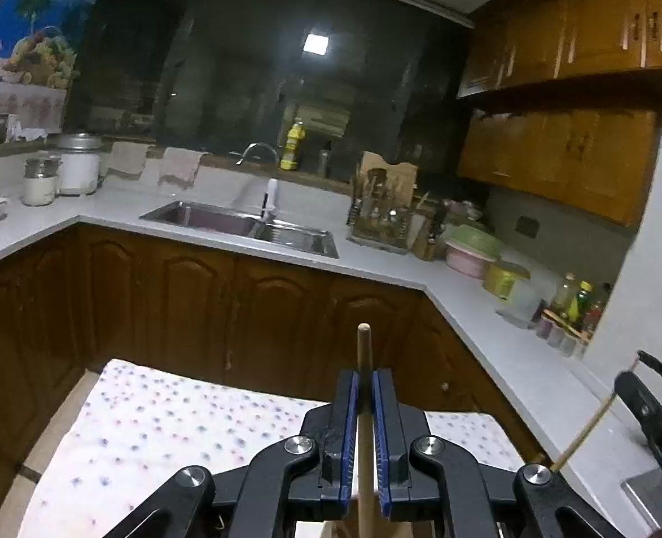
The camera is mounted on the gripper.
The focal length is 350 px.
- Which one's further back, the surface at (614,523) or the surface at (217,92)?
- The surface at (217,92).
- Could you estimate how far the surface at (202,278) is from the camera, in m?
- 1.24 m.
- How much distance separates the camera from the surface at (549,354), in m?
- 0.91 m.
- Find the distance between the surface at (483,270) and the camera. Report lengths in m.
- 1.54 m.
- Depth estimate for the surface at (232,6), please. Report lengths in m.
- 1.52 m.
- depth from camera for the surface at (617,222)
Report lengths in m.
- 0.71 m.
